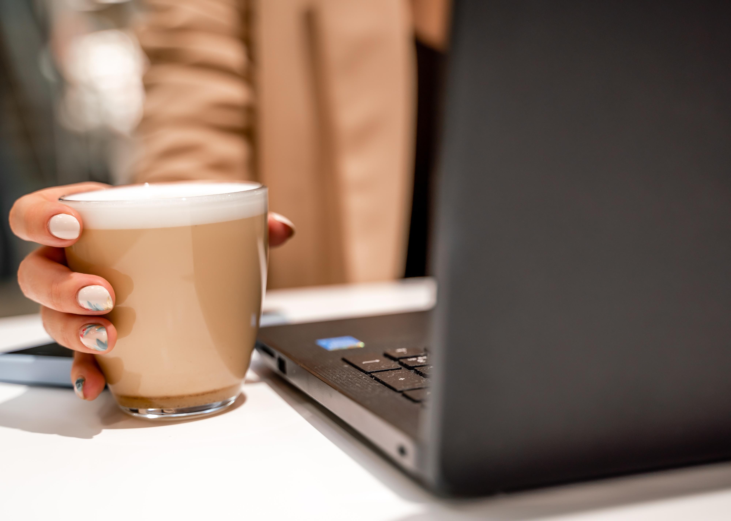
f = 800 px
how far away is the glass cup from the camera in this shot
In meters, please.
0.323 m
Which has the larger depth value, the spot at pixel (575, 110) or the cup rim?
the cup rim
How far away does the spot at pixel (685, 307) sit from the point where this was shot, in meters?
0.251 m
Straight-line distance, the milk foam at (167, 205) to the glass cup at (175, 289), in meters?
0.035 m
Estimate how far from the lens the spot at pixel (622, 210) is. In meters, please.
0.239 m
